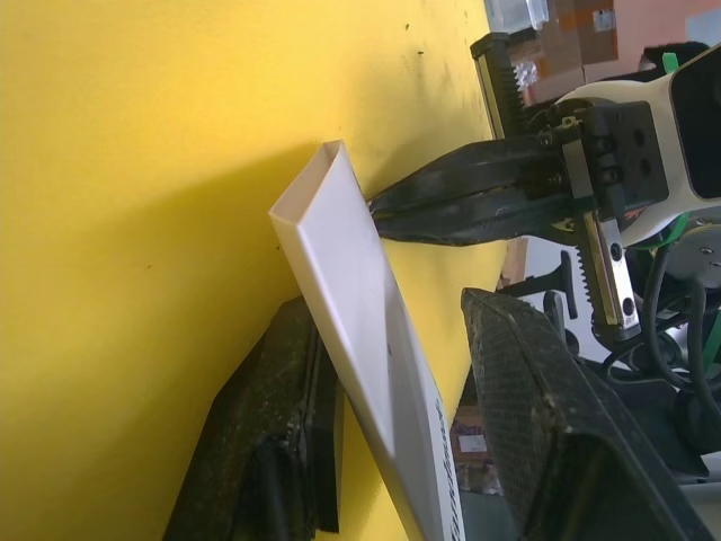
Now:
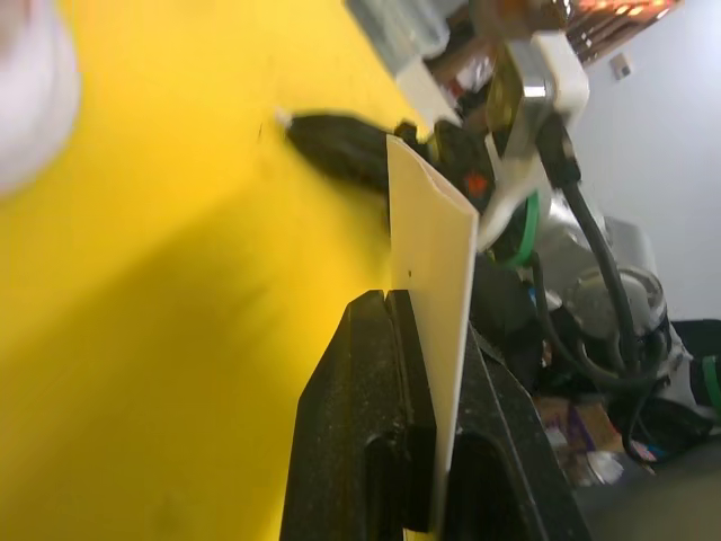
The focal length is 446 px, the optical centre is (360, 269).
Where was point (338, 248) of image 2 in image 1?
hidden
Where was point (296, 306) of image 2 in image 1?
hidden
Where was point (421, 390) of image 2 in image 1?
on the gripper
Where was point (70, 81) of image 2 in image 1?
out of view
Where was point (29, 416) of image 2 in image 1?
[205, 200]
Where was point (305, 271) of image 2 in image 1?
hidden
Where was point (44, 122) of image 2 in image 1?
out of view
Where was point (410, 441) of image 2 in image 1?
on the gripper
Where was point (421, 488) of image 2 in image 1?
on the gripper
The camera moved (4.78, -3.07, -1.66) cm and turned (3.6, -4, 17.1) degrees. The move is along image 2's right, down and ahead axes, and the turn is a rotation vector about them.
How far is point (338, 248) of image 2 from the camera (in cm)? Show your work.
In image 1: hidden, so can't triangulate
Depth ≈ 21.9 cm
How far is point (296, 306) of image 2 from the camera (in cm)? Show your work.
In image 1: hidden, so can't triangulate
Depth ≈ 17.7 cm
